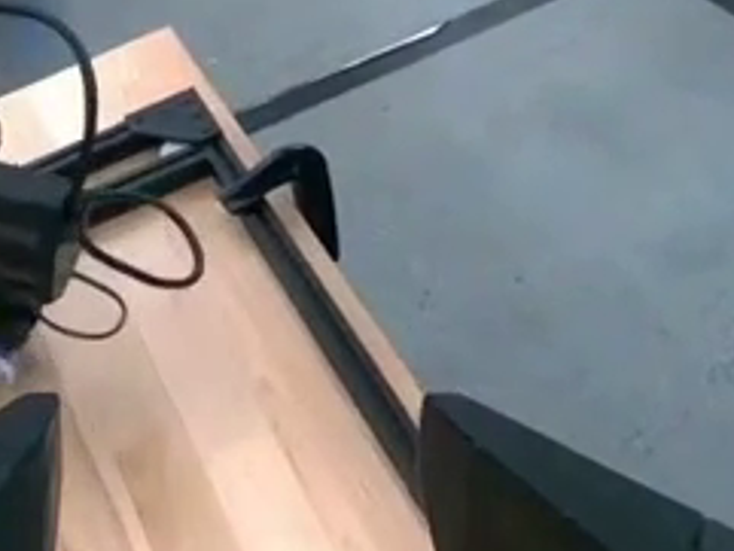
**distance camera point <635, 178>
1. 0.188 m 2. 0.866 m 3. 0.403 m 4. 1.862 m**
4

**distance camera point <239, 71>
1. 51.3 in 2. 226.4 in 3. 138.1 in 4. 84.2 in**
4

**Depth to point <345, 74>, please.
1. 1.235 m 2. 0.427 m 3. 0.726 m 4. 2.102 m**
4

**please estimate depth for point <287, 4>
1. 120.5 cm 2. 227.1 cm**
2

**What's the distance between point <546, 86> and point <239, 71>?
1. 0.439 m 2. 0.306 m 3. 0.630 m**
3

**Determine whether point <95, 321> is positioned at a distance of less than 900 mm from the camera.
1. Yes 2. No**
1

